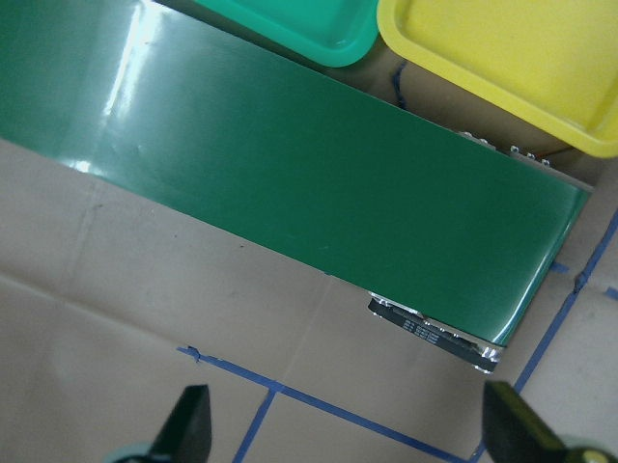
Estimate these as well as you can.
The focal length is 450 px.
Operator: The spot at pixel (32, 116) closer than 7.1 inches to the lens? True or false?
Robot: false
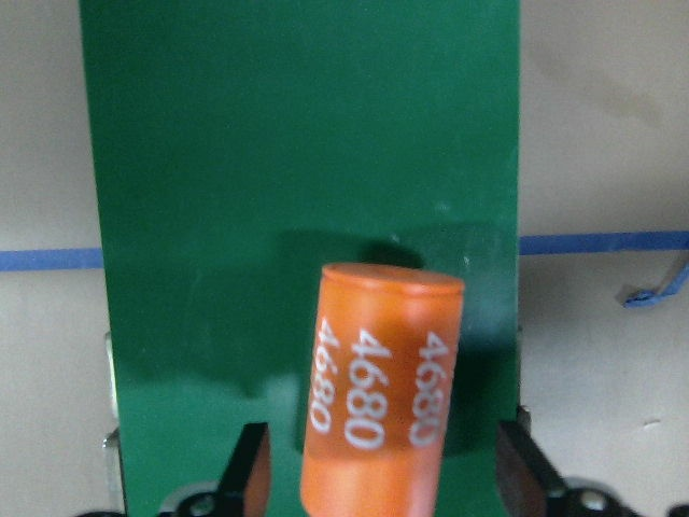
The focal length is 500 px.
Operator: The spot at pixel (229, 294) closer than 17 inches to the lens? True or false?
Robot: true
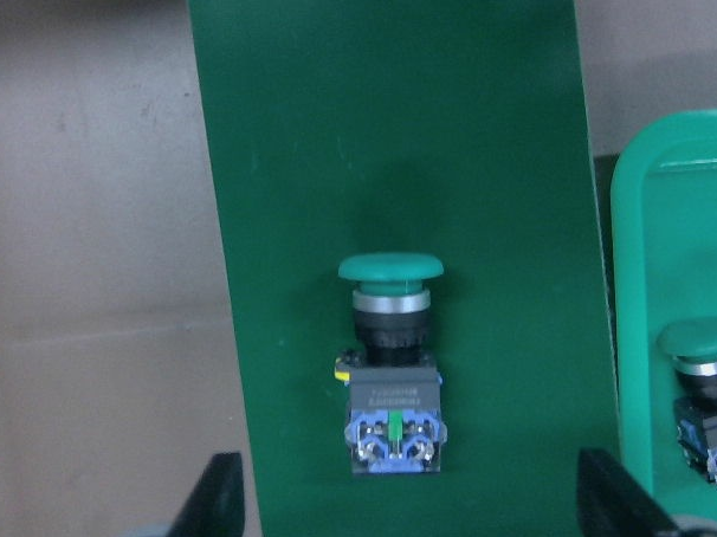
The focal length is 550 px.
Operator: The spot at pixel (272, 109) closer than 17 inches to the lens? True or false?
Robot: true
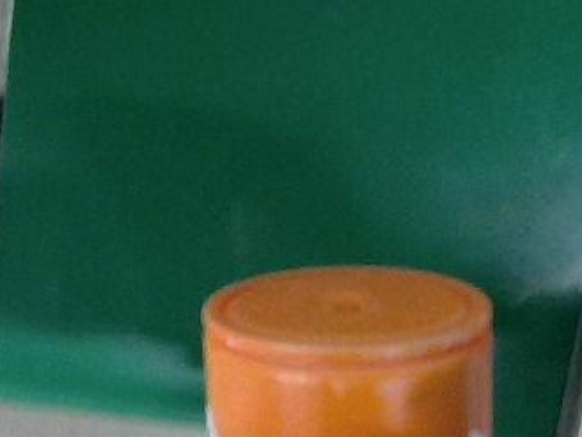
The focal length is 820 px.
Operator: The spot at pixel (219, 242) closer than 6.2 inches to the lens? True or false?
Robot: false
